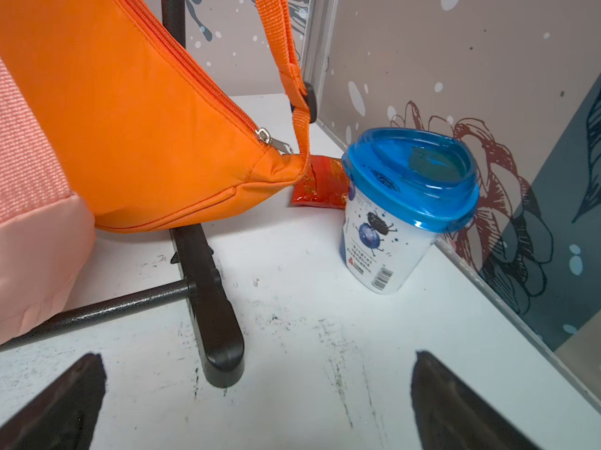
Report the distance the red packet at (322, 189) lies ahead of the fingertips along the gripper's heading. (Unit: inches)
Something like 9.7 inches.
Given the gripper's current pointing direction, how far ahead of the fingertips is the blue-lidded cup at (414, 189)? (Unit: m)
Close to 0.125 metres.
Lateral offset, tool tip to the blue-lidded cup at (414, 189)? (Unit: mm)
Probably 104 millimetres right.
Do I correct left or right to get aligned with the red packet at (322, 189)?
Right for the red packet at (322, 189).
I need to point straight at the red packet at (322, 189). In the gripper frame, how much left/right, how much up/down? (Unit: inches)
Move the gripper 2.8 inches right and 2.5 inches down.
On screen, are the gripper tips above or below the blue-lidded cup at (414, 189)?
The gripper tips appear below the blue-lidded cup at (414, 189) in the photo.
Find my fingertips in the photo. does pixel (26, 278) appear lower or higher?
Pixel (26, 278) is higher in the photo.
